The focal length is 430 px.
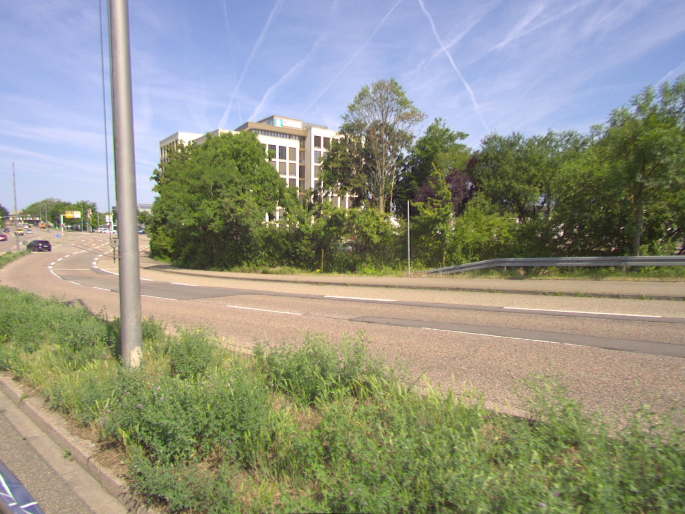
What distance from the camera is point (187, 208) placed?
35.1 meters

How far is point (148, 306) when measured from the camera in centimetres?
1210

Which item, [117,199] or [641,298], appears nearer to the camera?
[117,199]

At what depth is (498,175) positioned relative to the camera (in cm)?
2934

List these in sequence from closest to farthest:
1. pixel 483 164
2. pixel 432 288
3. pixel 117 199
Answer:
1. pixel 117 199
2. pixel 432 288
3. pixel 483 164

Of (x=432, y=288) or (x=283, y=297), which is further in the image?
(x=432, y=288)

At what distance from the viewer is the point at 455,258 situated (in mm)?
22907

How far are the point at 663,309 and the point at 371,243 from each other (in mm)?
16693

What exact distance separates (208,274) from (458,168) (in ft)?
69.9

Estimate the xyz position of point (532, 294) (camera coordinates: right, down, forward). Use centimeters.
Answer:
(575, 112, 1312)

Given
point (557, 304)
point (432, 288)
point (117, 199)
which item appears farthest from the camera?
point (432, 288)

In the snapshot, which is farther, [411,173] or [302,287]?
[411,173]

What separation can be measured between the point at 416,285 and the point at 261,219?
16189mm

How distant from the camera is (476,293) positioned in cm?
1418

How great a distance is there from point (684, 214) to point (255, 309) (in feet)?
54.8

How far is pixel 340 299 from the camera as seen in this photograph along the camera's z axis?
13108 millimetres

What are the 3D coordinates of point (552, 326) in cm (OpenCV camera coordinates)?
(359, 116, 741)

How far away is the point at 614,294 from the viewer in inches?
465

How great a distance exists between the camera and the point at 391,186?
42.2 meters

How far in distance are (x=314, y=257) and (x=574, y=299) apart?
1674cm

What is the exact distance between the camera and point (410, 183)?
43791mm

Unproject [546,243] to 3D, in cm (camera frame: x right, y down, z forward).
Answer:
(1044, -69, 2211)

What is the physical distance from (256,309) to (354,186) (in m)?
31.3
